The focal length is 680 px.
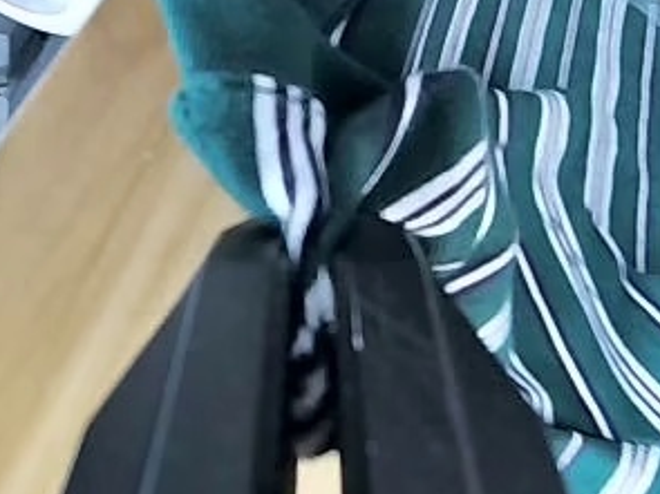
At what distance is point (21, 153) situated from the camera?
0.505 ft

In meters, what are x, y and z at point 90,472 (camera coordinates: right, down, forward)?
(-0.021, 0.020, 0.061)

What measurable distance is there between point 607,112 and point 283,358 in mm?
178

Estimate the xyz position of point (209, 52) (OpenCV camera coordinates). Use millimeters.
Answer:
(-17, -28, 94)

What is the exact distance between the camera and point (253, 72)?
92 mm

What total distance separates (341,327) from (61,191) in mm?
114

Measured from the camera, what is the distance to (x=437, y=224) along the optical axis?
111 mm

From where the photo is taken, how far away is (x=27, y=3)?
0.763ft

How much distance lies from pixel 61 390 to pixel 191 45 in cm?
9.1

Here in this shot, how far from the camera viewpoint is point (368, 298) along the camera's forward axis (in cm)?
7.2

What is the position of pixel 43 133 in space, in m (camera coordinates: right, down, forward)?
(-0.070, -0.028, 0.157)

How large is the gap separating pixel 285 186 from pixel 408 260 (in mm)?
18

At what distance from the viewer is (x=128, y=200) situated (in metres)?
0.162

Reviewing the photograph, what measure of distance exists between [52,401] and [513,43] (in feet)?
0.497

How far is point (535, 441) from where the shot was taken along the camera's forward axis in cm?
6.5

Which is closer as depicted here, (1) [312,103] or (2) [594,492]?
(1) [312,103]

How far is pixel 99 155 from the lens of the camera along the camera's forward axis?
0.529 ft

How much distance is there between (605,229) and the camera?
207 millimetres
